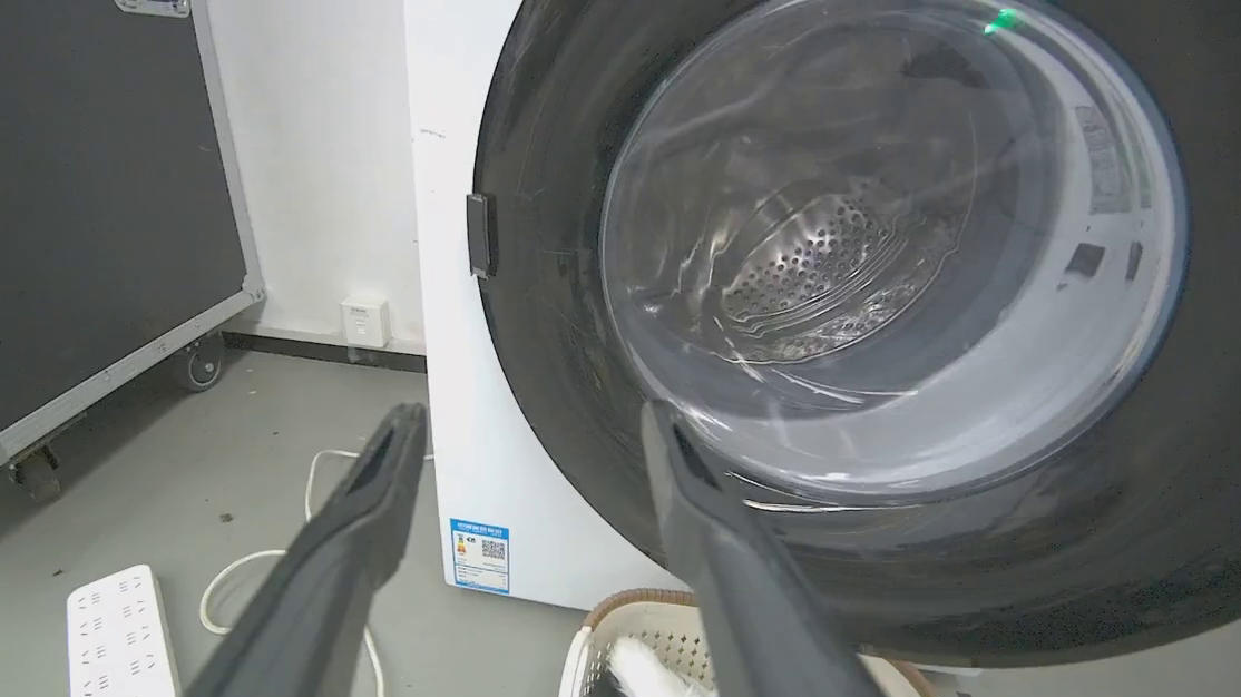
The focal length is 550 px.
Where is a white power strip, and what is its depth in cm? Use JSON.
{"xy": [119, 644], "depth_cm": 58.8}
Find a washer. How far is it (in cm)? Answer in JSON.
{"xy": [851, 221], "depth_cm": 40.8}
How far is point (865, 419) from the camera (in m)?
0.47
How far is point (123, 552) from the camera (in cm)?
73.8
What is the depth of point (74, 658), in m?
0.57
